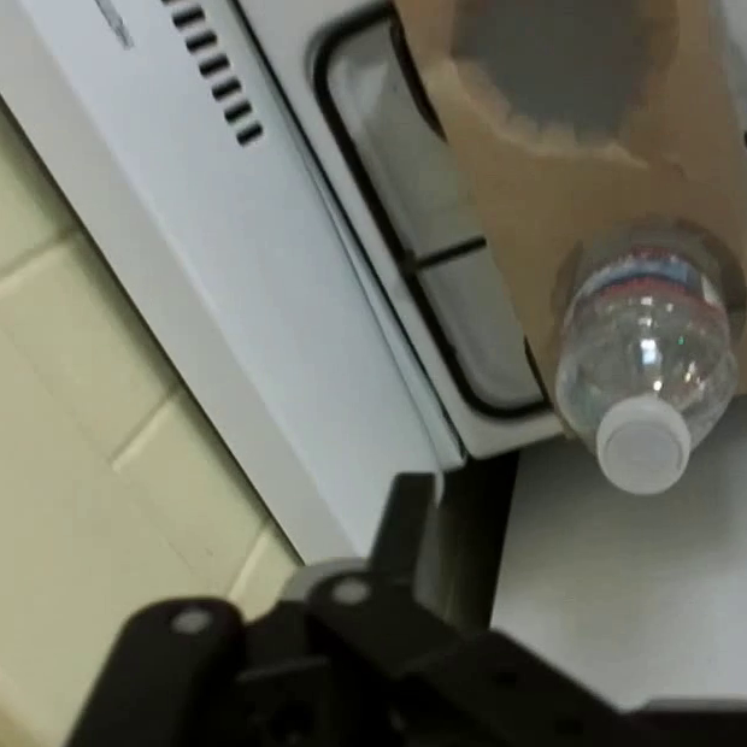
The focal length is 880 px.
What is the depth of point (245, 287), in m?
0.410
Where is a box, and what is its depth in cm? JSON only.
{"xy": [611, 177], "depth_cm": 34.8}
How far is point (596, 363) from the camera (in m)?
0.310
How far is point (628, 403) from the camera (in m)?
0.286
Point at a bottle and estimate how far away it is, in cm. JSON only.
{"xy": [647, 352], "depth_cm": 30.3}
